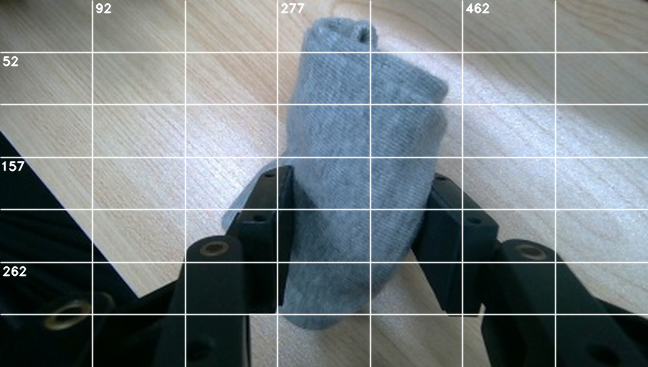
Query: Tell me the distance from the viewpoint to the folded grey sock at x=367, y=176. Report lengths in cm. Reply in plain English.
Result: The distance between the lens and the folded grey sock at x=367, y=176 is 8cm.
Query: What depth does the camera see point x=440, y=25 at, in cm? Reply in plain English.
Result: Measured from the camera, point x=440, y=25 is 12cm away.
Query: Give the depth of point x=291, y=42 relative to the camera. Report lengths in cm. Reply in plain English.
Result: Relative to the camera, point x=291, y=42 sits at a depth of 13cm.
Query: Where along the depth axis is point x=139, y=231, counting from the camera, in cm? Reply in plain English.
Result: Measured from the camera, point x=139, y=231 is 14cm away.
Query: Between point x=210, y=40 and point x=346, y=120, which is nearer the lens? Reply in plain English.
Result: In this photo, of point x=346, y=120 and point x=210, y=40, the one closer to the camera is point x=346, y=120.
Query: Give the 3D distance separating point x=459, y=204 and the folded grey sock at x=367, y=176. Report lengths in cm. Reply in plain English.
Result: The distance of point x=459, y=204 from the folded grey sock at x=367, y=176 is about 2cm.
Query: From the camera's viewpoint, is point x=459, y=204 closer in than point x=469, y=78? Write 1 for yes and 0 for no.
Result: 1
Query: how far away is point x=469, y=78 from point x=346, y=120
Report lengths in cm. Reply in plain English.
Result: The distance from point x=346, y=120 to point x=469, y=78 is 6cm.
